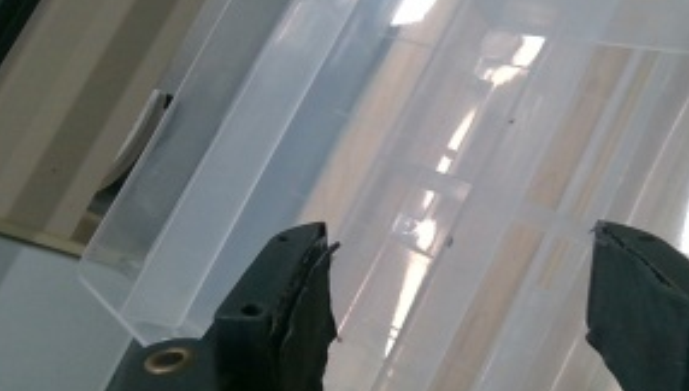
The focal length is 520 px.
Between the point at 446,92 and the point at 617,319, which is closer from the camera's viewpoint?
the point at 617,319

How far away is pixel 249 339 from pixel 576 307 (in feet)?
0.854

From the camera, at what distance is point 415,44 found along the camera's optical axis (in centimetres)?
44.7

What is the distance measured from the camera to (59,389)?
4.318ft

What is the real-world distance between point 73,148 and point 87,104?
3.95 inches

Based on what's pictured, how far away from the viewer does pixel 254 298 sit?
0.080m

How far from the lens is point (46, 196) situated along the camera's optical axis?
122.1cm

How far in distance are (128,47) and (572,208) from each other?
1.169 meters

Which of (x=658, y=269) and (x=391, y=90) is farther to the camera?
(x=391, y=90)

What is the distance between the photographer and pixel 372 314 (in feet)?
1.201

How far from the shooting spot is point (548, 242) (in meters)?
0.310

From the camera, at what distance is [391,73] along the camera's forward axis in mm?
451

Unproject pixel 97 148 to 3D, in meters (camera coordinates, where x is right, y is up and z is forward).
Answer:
(-0.550, 0.103, 1.260)

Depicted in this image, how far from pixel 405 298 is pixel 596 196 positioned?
0.463 ft

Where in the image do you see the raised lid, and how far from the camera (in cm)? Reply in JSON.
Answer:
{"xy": [572, 124], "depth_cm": 33.1}

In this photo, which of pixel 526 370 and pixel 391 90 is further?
pixel 391 90

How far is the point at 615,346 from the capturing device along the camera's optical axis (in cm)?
8.8

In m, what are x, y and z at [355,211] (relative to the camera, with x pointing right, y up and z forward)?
(0.010, -0.013, 0.414)
